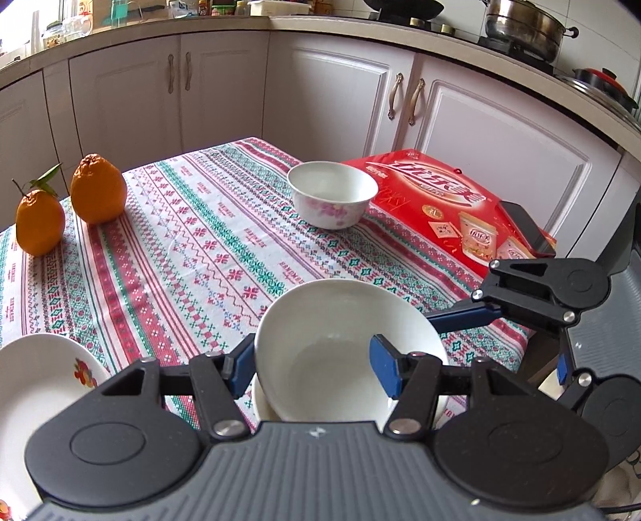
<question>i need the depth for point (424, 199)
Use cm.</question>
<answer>It's about 48.7 cm away.</answer>
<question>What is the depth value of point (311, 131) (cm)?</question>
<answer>Approximately 101.1 cm.</answer>
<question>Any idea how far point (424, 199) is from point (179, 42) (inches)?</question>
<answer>Close to 36.0 in.</answer>
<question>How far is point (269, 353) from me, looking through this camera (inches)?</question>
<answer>Somewhere near 5.8 in.</answer>
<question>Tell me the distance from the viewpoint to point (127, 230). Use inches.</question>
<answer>The depth is 12.6 in.</answer>
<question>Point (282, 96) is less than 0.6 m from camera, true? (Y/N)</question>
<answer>N</answer>
